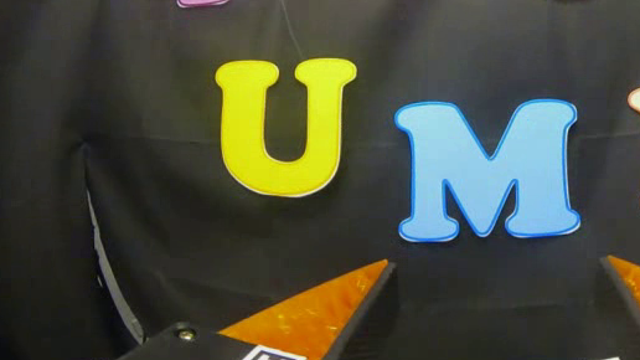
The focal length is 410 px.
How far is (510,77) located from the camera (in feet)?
2.059

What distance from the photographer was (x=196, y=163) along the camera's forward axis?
89.2 centimetres

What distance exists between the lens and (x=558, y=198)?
24.25 inches

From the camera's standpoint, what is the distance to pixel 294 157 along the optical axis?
0.806 metres

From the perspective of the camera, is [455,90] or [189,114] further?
[189,114]

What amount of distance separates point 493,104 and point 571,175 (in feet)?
0.666

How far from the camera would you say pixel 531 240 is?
64.6cm

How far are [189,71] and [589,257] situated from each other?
93.6cm

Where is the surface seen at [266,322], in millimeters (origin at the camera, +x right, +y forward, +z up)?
(-21, 121, -50)

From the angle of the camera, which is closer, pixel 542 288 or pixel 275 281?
pixel 542 288

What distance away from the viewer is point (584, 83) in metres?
0.578

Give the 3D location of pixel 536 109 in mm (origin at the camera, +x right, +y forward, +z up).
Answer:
(367, 613, 134)

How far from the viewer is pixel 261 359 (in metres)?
0.094

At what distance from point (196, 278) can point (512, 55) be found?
0.894 meters

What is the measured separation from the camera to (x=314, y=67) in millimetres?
766

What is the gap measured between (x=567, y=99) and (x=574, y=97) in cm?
1.5

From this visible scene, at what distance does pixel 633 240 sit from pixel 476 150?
35.6 cm

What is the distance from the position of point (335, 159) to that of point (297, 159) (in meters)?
0.087

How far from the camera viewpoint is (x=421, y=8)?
26.71 inches

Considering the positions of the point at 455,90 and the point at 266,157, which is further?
the point at 266,157

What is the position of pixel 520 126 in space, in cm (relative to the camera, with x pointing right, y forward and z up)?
(34.0, 62.7, 10.3)
